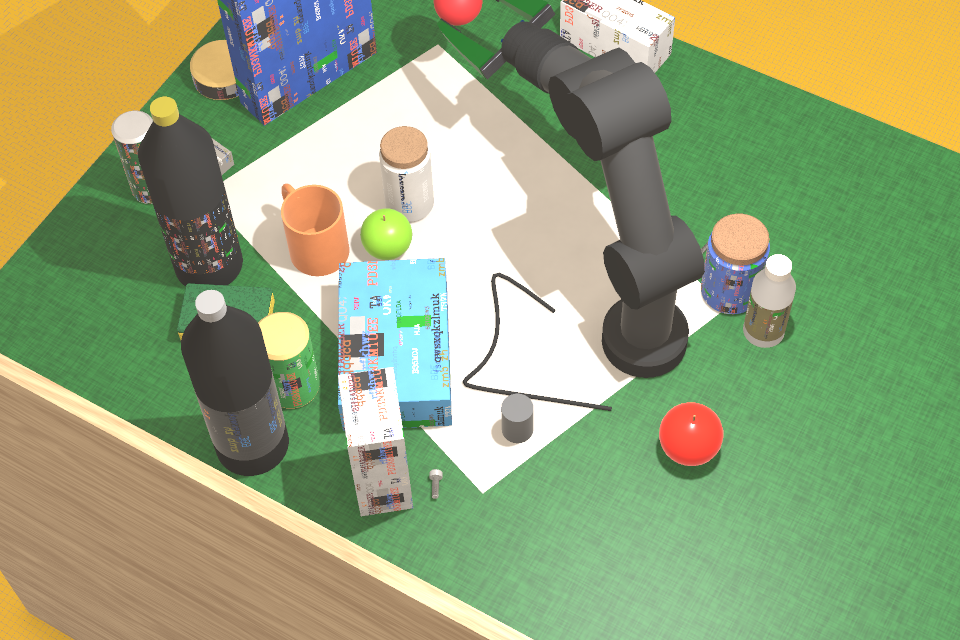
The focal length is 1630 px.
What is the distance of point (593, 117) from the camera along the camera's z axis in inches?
67.60

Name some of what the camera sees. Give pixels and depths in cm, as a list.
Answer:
- bolt (435, 481): 190.7 cm

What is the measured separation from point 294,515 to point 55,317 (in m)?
0.62

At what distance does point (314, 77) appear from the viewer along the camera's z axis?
2214mm

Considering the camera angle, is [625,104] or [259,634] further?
[259,634]

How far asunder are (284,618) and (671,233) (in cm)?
61.1

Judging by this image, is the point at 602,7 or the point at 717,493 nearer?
the point at 717,493

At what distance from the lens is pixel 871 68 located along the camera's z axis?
10.345 ft

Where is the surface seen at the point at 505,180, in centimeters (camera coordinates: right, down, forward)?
(3.4, -18.4, 215.1)

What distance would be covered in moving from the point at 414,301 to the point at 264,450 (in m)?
0.26

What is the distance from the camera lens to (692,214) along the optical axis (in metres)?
2.12

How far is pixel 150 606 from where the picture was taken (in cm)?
212.3

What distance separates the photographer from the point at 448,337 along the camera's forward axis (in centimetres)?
199.1

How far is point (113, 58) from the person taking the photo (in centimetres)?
321.1

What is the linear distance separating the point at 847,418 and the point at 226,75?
0.94 m

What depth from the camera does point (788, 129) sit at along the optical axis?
2.19 metres

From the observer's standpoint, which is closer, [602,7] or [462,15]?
[462,15]

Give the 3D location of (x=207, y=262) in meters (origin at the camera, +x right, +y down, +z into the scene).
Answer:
(-0.336, -0.071, 2.016)
